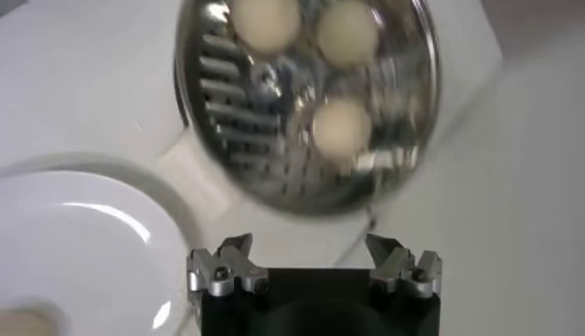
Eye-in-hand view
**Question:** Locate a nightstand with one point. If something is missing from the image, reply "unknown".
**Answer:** unknown

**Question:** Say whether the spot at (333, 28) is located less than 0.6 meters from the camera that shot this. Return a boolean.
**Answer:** true

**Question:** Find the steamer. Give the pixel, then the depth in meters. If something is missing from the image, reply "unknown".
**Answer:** (401, 137), 0.363 meters

